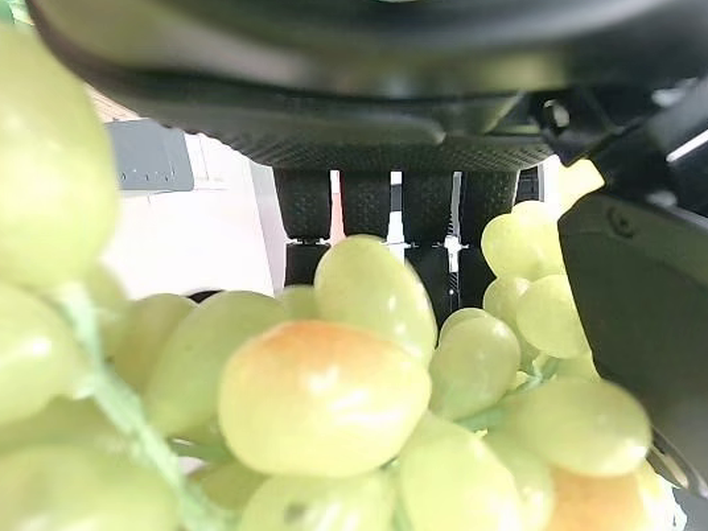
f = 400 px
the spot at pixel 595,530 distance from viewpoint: 6.8 cm
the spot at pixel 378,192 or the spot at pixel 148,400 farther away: The spot at pixel 378,192
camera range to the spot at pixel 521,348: 9.1 cm
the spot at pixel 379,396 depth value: 5.5 cm
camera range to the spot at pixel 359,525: 5.9 cm
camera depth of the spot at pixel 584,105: 5.6 cm
